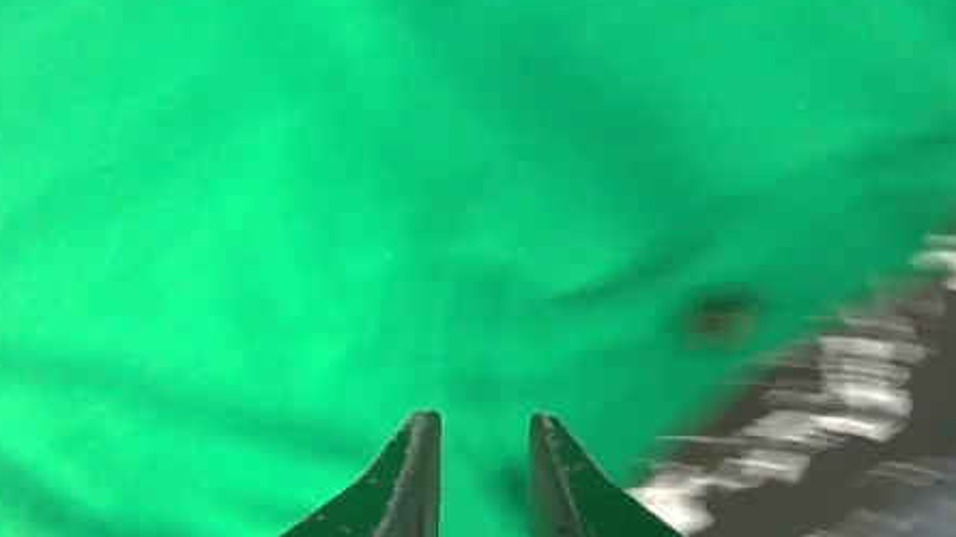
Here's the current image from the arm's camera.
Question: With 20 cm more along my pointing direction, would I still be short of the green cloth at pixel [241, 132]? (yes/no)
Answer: No

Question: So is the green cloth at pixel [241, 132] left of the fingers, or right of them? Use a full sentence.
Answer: Relative to my fingers, the green cloth at pixel [241, 132] is on my left.

